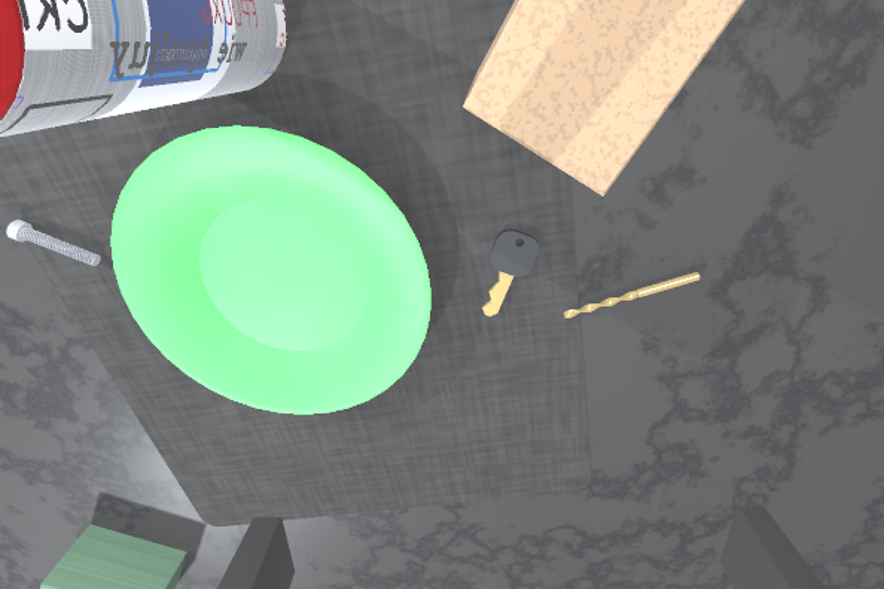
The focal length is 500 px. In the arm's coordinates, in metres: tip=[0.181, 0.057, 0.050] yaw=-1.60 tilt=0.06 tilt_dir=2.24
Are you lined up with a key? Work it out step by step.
Key: pixel (509, 264)
Spot straight below the gripper: (497, 268)
Offset right in the image ≈ 0.006 m
Offset up in the image ≈ 0.002 m
Image right, in the arm's axes = (cos(yaw), sin(yaw)) = (cos(-1.60), sin(-1.60)) = (-0.029, -1.000)
Image up, in the arm's axes = (-sin(yaw), cos(yaw)) = (1.000, -0.029)
Move = offset right × image right + offset up × image up = 0.006 × (-0.029, -1.000) + 0.002 × (1.000, -0.029) = (0.002, -0.006) m
Goal = tip + move = (0.181, 0.057) + (0.002, -0.006) = (0.183, 0.051) m
Length of the move = √(0.002² + (-0.006)²) = 0.006 m
Lined up (within 0.02 m)? 0.006 < 0.02, so yes
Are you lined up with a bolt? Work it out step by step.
Bolt: pixel (49, 243)
Spot straight below the gripper: (497, 268)
Offset right in the image ≈ -0.207 m
Offset up in the image ≈ 0.012 m
Image right, in the arm's axes = (cos(yaw), sin(yaw)) = (cos(-1.60), sin(-1.60)) = (-0.029, -1.000)
Image up, in the arm's axes = (-sin(yaw), cos(yaw)) = (1.000, -0.029)
Move = offset right × image right + offset up × image up = -0.207 × (-0.029, -1.000) + 0.012 × (1.000, -0.029) = (0.018, 0.207) m
Goal = tip + move = (0.181, 0.057) + (0.018, 0.207) = (0.199, 0.264) m
Length of the move = √(0.018² + 0.207²) = 0.208 m
Lined up (within 0.02 m)? 0.208 ≥ 0.02, so no
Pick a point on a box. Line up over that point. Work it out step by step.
Box: pixel (601, 58)
Spot straight below the gripper: (497, 268)
Offset right in the image ≈ 0.019 m
Offset up in the image ≈ 0.091 m
Image right, in the arm's axes = (cos(yaw), sin(yaw)) = (cos(-1.60), sin(-1.60)) = (-0.029, -1.000)
Image up, in the arm's axes = (-sin(yaw), cos(yaw)) = (1.000, -0.029)
Move = offset right × image right + offset up × image up = 0.019 × (-0.029, -1.000) + 0.091 × (1.000, -0.029) = (0.090, -0.022) m
Goal = tip + move = (0.181, 0.057) + (0.090, -0.022) = (0.271, 0.035) m
Length of the move = √(0.090² + (-0.022)²) = 0.093 m
Lined up before moving (within 0.02 m)? 0.093 ≥ 0.02, so no
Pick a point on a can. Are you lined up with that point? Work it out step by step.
Can: pixel (131, 39)
Spot straight below the gripper: (497, 268)
Offset right in the image ≈ -0.083 m
Offset up in the image ≈ 0.094 m
Image right, in the arm's axes = (cos(yaw), sin(yaw)) = (cos(-1.60), sin(-1.60)) = (-0.029, -1.000)
Image up, in the arm's axes = (-sin(yaw), cos(yaw)) = (1.000, -0.029)
Move = offset right × image right + offset up × image up = -0.083 × (-0.029, -1.000) + 0.094 × (1.000, -0.029) = (0.096, 0.080) m
Goal = tip + move = (0.181, 0.057) + (0.096, 0.080) = (0.277, 0.137) m
Length of the move = √(0.096² + 0.080²) = 0.125 m
Lined up (within 0.02 m)? 0.125 ≥ 0.02, so no
